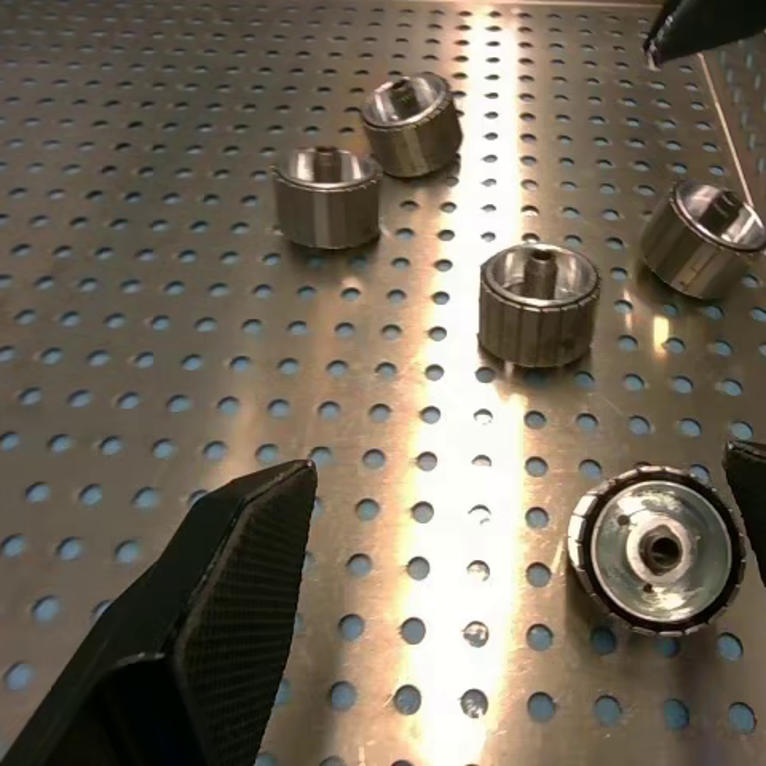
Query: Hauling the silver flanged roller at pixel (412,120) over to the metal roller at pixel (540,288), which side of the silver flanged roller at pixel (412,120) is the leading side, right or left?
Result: Right
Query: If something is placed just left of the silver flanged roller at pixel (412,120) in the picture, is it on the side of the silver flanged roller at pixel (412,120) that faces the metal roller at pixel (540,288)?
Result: No
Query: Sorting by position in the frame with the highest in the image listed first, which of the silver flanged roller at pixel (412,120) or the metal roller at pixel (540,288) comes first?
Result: The silver flanged roller
